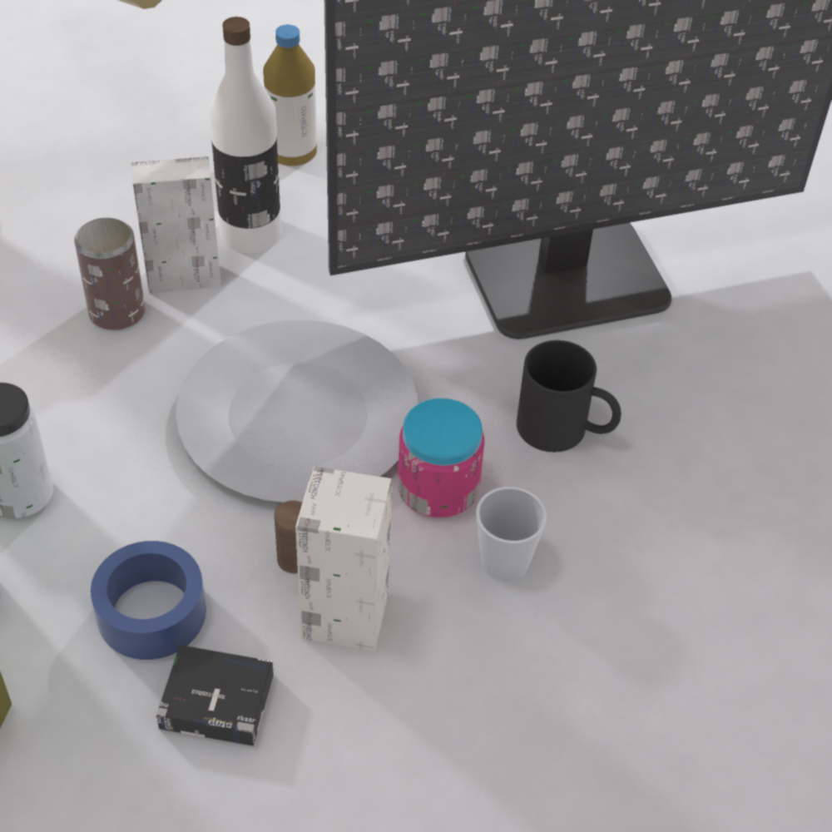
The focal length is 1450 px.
If I drew a straight line from the box located at x=176, y=223 to the bottle located at x=245, y=149, how long would it be?
=> 0.4 feet.
At what distance from the camera does the box located at x=176, y=223 appear?
=> 5.4 feet.
Tell me the distance between the camera and the bottle located at x=245, y=149.
=> 5.4 feet.
Distance, the point at x=54, y=104 to the can located at x=110, y=273?
=> 1.5 feet.
Estimate how far from the lens the can located at x=110, y=273 is.
=> 5.3 feet.
